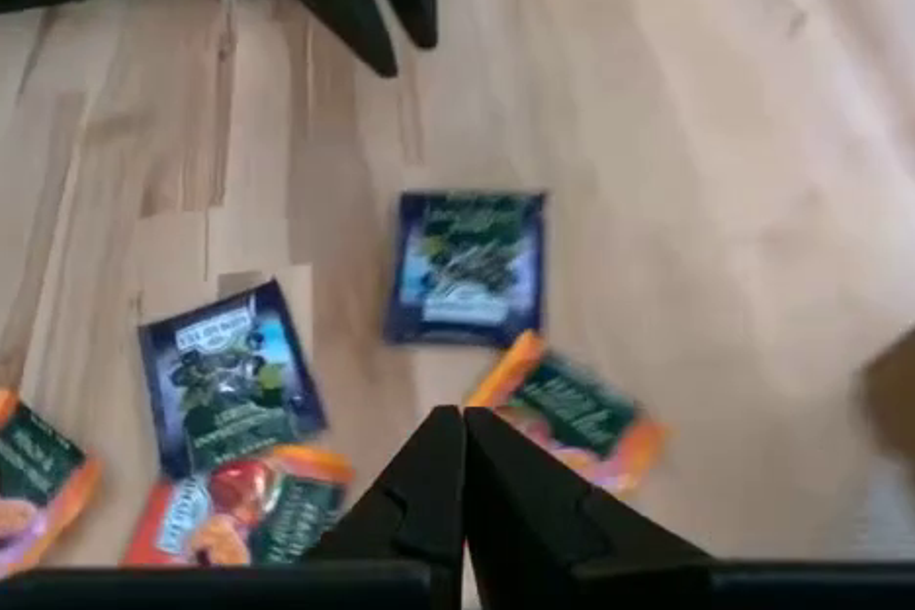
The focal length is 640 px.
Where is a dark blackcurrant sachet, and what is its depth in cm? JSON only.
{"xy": [466, 294], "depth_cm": 26.6}
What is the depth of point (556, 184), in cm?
29.0
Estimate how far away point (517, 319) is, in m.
0.259
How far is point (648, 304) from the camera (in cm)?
25.8
